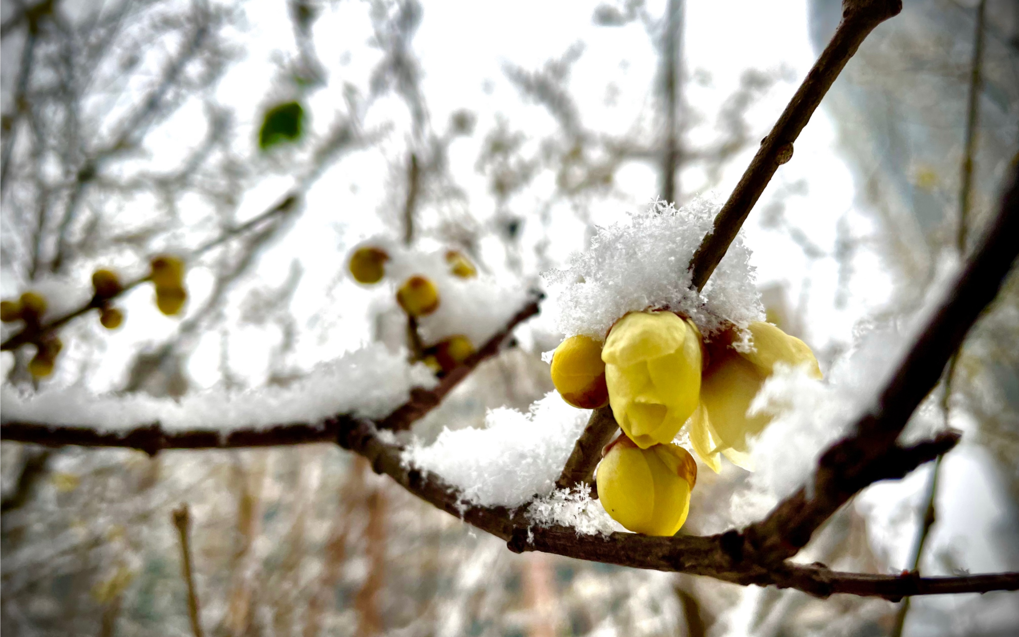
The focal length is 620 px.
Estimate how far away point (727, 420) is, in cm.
6.7
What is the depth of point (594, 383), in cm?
7.0
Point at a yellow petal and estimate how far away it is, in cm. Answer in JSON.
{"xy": [732, 399], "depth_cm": 6.7}
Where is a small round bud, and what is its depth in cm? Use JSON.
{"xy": [646, 485], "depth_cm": 6.7}
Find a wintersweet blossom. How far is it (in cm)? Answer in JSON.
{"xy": [740, 391], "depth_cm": 6.6}
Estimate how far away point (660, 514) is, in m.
0.067
